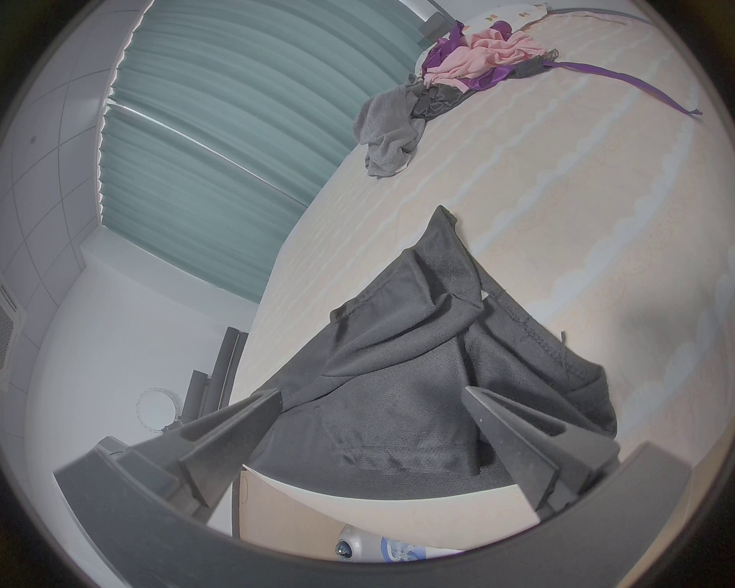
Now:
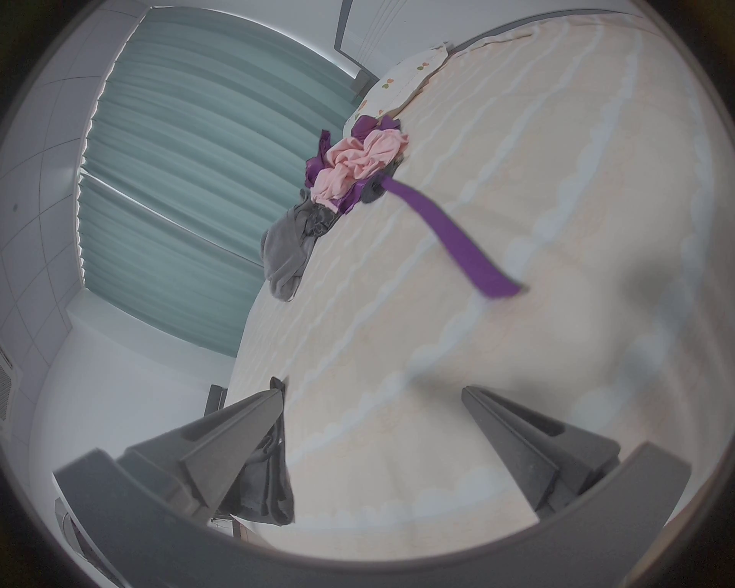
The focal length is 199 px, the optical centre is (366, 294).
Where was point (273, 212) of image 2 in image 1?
[321, 146]
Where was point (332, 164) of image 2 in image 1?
[470, 46]
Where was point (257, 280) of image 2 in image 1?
[292, 216]
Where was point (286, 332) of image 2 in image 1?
[412, 188]
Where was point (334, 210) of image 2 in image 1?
[463, 90]
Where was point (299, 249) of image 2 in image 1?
[409, 126]
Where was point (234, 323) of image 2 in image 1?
[260, 265]
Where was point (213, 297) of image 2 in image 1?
[242, 233]
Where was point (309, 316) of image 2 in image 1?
[479, 147]
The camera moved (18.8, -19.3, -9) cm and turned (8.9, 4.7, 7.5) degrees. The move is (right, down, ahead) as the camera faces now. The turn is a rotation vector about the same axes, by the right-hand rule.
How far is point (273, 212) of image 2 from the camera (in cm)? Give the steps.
In image 1: (321, 146)
Lens distortion: too large to triangulate
Depth ≈ 146.6 cm
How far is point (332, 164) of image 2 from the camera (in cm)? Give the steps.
In image 1: (470, 46)
Lens distortion: too large to triangulate
Depth ≈ 35.7 cm
